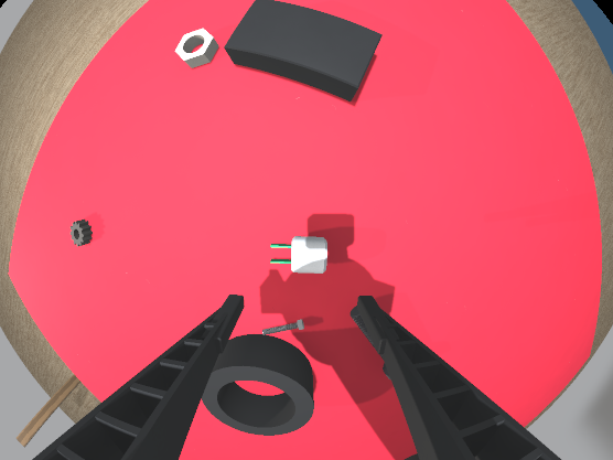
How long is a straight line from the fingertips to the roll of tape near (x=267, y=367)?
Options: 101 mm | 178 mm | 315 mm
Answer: 101 mm
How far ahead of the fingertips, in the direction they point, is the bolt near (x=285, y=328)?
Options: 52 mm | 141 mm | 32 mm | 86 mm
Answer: 86 mm
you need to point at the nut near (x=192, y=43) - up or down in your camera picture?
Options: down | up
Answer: up
